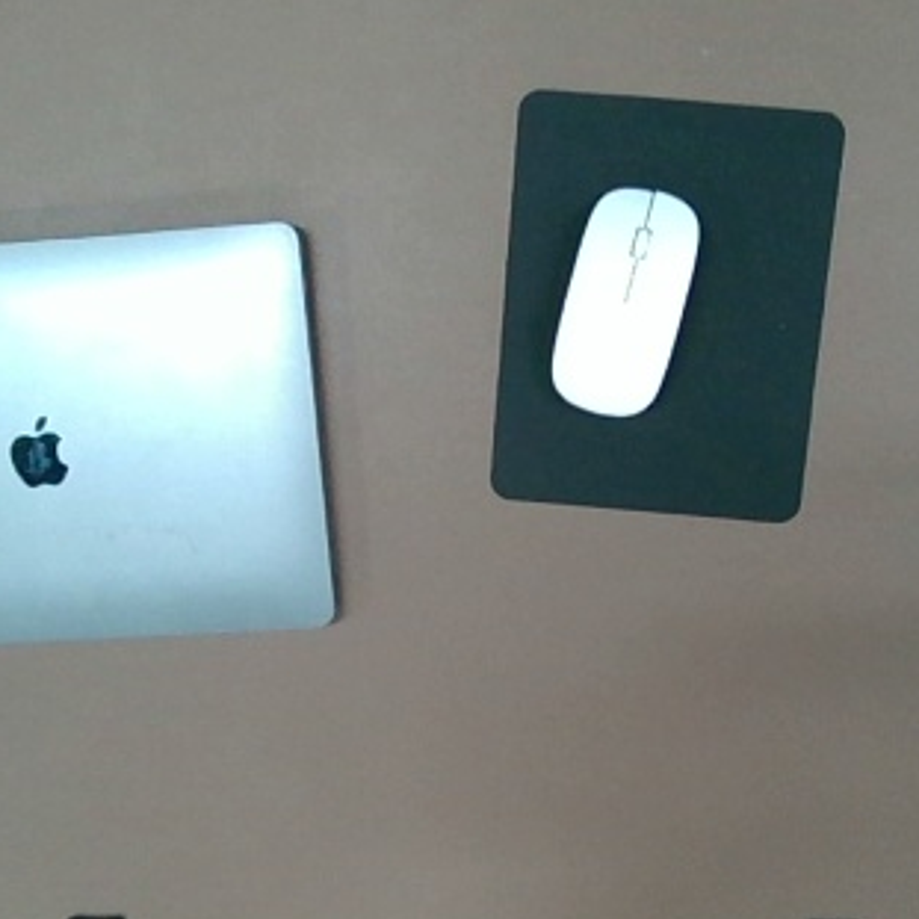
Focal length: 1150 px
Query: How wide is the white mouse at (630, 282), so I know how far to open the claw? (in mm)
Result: 59
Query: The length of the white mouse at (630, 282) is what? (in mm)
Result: 114
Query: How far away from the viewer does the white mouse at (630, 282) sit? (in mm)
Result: 567
